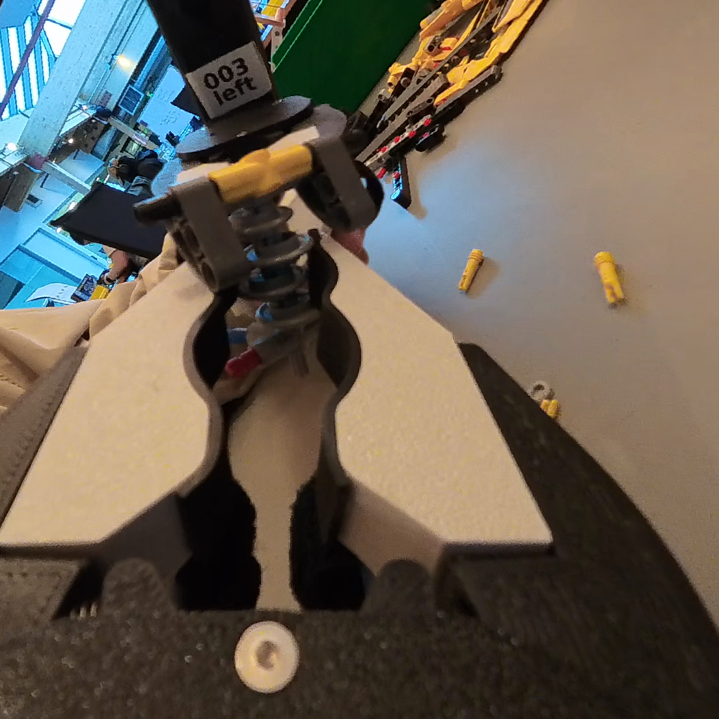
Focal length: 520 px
Estimate the distance from the camera to the small brick assembly at column 265, row 171.
10.6 centimetres
What distance separates the surface at column 641, row 370 from the camera?
17.1 centimetres
Depth of the part-built yellow car at column 478, row 29 from the viewer?
36.5 centimetres
Looking at this photo, what's the depth of the surface at column 226, row 68?
24.2 centimetres
Check whether the distance from the camera to the surface at column 541, row 336 exceeds 40 centimetres. Reply YES or NO.
NO
Could you estimate how far the surface at column 81, row 222 is from the camera?
125.8 centimetres
What is the depth value of the surface at column 496, row 453?
8.1 centimetres
